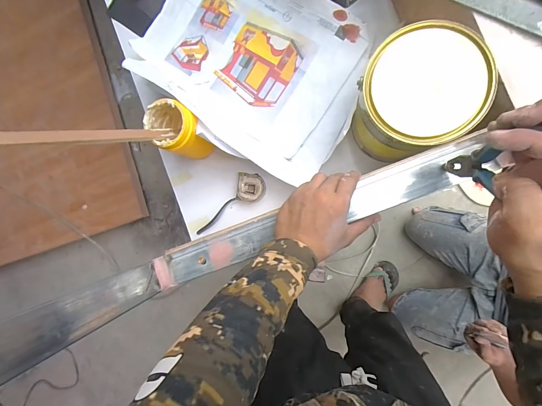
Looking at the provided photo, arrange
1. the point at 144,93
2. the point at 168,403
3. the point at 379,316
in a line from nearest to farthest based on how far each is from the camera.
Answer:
the point at 168,403 < the point at 144,93 < the point at 379,316

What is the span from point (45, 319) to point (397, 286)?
1.137 meters

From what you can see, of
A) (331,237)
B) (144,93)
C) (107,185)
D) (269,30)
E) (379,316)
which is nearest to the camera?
(331,237)

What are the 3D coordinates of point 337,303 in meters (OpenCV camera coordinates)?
(0.276, 0.419, 1.189)

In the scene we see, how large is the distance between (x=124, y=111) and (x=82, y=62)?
312 millimetres

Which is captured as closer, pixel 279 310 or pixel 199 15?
pixel 279 310

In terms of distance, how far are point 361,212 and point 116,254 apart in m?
1.253

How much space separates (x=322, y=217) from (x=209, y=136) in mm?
288

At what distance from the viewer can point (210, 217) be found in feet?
2.100

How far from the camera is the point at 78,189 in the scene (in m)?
1.155

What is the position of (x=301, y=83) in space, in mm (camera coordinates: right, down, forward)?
(60, -236, 563)

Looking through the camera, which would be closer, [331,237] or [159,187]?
[331,237]

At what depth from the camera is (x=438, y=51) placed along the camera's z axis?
18.86 inches

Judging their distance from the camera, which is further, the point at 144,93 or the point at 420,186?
the point at 144,93

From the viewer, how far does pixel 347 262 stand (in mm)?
1177

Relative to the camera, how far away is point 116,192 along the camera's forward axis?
4.270 ft

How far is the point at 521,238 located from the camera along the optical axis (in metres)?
0.209

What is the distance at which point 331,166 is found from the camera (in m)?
0.565

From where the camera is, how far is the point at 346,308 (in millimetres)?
1031

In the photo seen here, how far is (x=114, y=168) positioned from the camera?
1.280m

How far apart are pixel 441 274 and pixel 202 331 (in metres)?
1.093

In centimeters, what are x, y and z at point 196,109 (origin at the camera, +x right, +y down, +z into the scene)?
(-14.2, -18.0, 54.6)

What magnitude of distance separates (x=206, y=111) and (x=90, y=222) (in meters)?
0.882
